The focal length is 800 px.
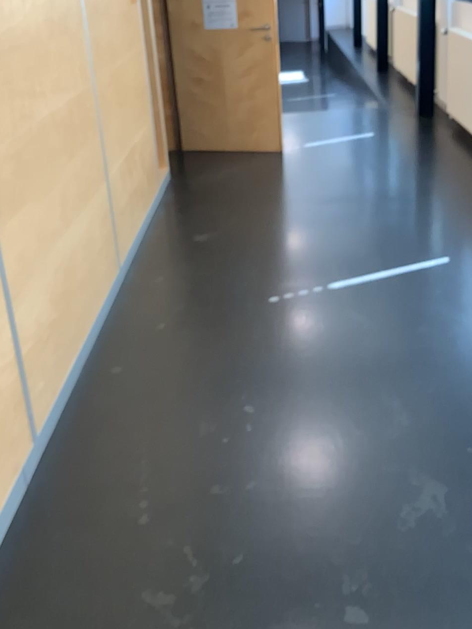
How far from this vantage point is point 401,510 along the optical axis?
243 cm

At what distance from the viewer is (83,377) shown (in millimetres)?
3347

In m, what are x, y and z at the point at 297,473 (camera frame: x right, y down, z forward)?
(0.20, 0.52, 2.64)

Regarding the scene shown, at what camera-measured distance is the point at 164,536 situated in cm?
240

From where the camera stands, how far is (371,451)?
2716mm

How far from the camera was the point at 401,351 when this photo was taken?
3.36 metres

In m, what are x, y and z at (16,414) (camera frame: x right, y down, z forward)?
(-0.72, 0.32, 2.63)

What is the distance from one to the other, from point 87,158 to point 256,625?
240 centimetres

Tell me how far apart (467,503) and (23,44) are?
214 centimetres

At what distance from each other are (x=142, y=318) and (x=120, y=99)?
5.13 ft

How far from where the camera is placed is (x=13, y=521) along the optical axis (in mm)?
2524

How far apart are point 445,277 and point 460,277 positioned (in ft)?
0.24

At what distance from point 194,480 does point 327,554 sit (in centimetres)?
55

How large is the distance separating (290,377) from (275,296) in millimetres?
833

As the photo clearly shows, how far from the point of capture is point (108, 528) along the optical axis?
2.45 metres

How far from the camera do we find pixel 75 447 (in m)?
2.87

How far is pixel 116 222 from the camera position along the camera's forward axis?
444 cm

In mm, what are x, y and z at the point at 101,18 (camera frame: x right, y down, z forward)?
(-725, -1593, 4195)
